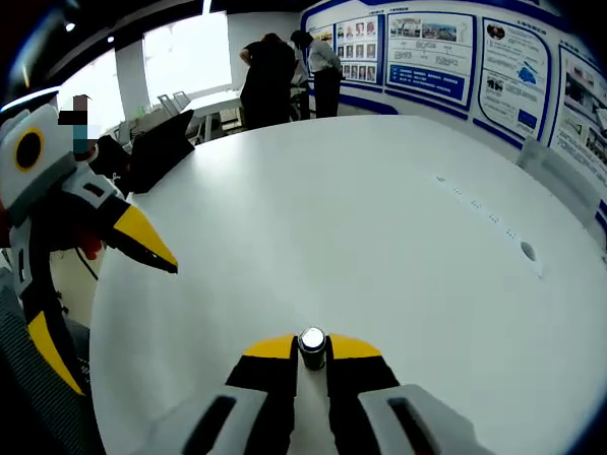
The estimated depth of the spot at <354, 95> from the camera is 2.803 m.
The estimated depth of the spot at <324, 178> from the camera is 0.335 m.
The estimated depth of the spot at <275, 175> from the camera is 0.350 m.
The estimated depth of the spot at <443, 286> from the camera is 0.175 m.
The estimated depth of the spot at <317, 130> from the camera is 0.545 m.
